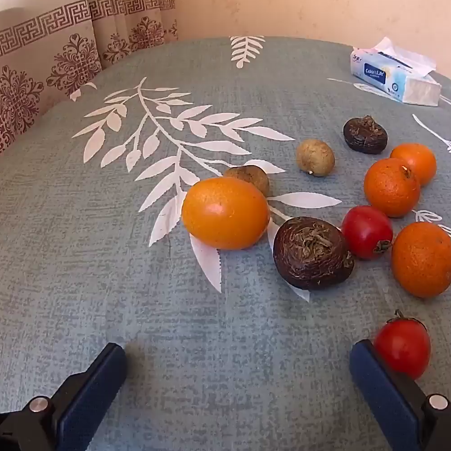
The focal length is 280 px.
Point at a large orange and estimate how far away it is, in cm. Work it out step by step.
Location: (224, 211)
Edge pixels: (184, 199), (266, 226)
Span in pixels = sqrt((266 - 184)**2 + (226 - 199)**2) = 86 px
Real span ~ 4.2 cm
Distance from the camera = focal length * real span / span in pixels = 280 * 4.2 / 86 = 13.7 cm
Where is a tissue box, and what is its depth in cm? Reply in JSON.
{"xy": [377, 69], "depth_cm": 28.6}
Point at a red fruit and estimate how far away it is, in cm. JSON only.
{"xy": [367, 230], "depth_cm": 12.9}
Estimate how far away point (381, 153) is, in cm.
20.3
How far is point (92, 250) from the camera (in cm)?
14.5
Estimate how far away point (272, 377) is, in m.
0.105
